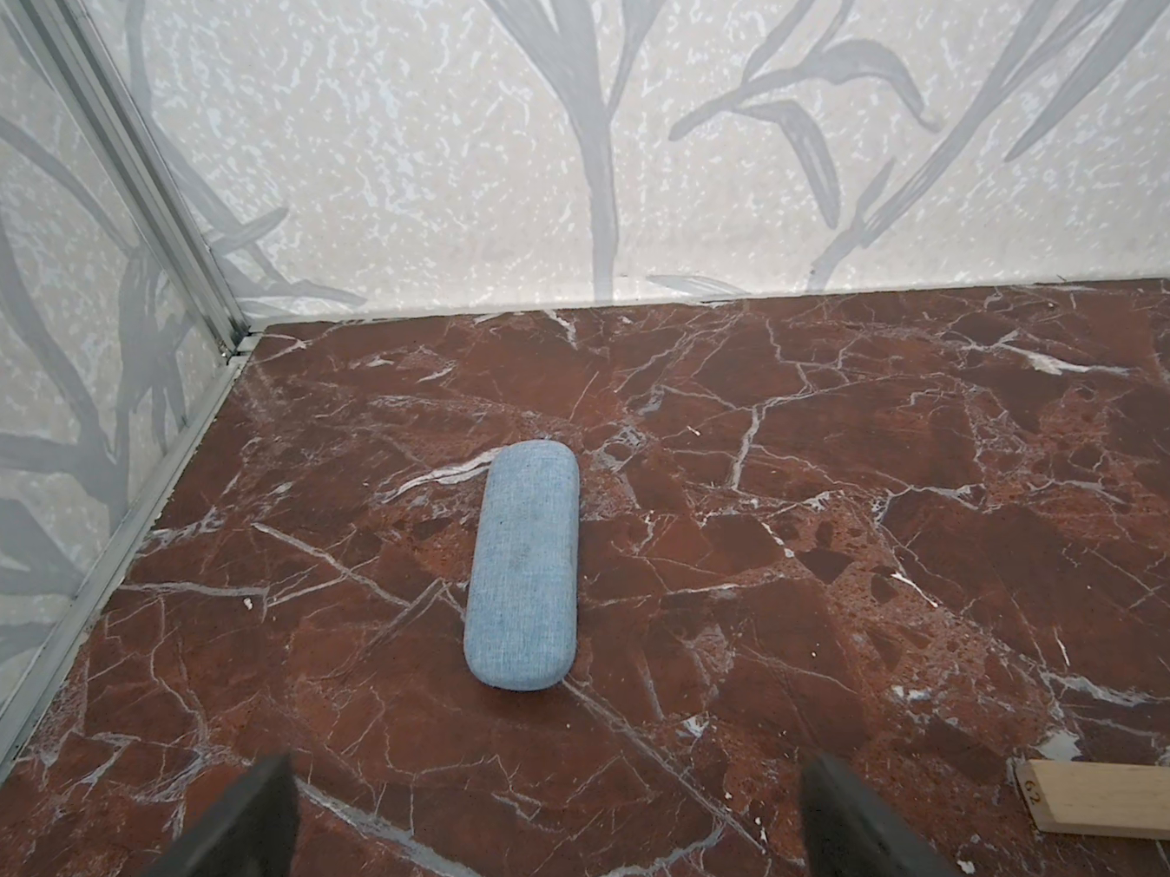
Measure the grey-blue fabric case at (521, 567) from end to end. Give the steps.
Physical size ≈ 15.2 cm
Opposite edges: (519, 689), (524, 441)
Size in the image = √((524 - 519)² + (689 - 441)²) = 248 px
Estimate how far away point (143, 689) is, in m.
0.342
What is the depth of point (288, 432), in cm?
47.5
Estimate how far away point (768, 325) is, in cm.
51.0
